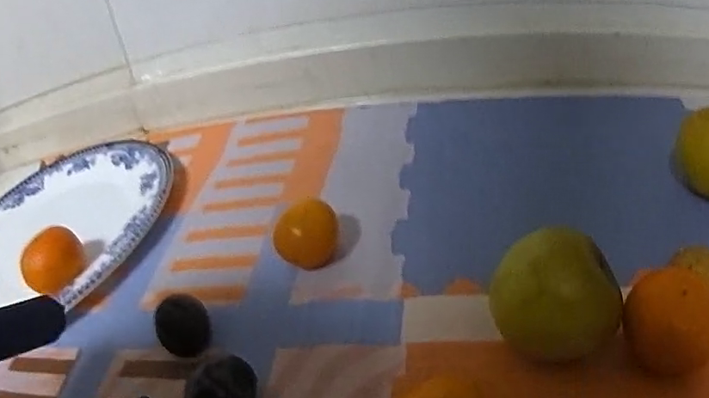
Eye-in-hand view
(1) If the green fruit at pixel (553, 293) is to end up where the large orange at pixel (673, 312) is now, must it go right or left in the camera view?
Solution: Right.
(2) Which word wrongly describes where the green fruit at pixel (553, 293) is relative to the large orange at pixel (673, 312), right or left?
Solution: Right.
